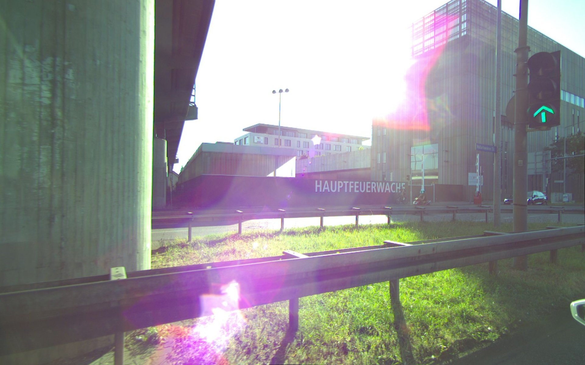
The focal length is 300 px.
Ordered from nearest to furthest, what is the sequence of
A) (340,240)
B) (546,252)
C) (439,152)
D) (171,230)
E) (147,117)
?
1. (147,117)
2. (546,252)
3. (340,240)
4. (171,230)
5. (439,152)

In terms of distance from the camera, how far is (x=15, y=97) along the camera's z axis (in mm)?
2177

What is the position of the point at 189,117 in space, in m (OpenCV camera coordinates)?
(-7.89, -4.81, 22.39)

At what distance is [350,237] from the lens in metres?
7.30

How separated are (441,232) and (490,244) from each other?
4573mm

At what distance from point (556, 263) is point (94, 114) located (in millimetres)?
7050

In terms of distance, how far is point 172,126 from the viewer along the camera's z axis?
80.9 feet

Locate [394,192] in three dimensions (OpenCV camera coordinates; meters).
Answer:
(11.08, 0.80, 33.22)

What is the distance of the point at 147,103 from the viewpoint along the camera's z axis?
2854mm

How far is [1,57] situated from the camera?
213 centimetres

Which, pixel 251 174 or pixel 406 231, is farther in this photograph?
pixel 251 174

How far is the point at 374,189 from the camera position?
104 ft

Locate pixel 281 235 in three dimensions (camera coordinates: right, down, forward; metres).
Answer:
(-0.33, 1.28, 7.88)

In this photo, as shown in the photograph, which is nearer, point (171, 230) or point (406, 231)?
point (406, 231)

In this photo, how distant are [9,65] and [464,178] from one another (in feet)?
148

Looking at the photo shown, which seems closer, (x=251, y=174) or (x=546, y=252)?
(x=546, y=252)

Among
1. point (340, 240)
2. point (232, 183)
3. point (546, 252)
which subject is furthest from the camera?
point (232, 183)

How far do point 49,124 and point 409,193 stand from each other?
97.0 ft

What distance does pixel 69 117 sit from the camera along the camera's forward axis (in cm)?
234

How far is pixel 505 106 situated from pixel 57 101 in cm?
647

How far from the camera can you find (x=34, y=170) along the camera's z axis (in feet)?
7.28

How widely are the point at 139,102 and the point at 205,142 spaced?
2103 centimetres

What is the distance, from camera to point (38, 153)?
223cm
